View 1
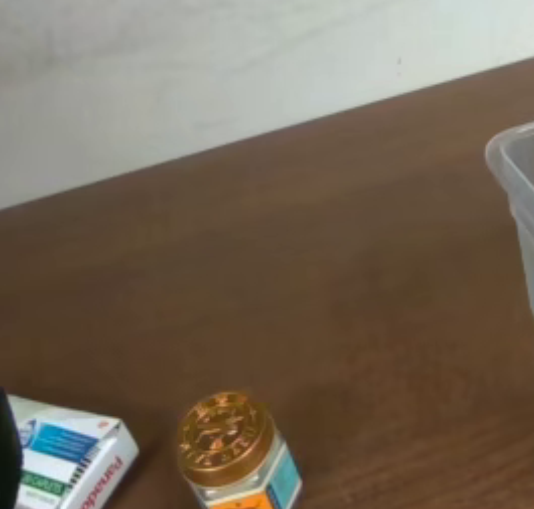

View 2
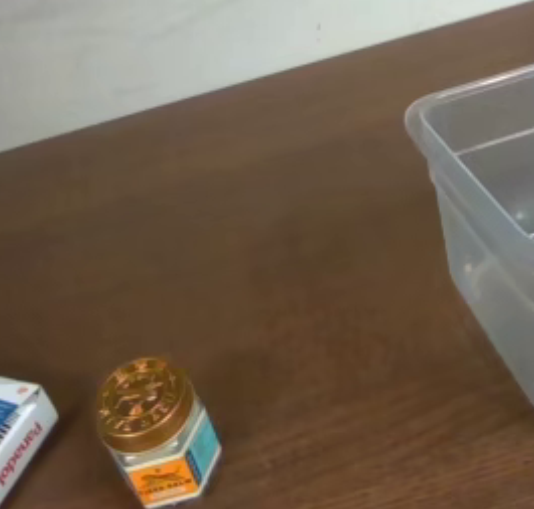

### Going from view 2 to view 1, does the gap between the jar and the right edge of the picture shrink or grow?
shrink

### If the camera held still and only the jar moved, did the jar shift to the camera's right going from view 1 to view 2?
no

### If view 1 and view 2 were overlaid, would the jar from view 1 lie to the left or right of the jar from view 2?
right

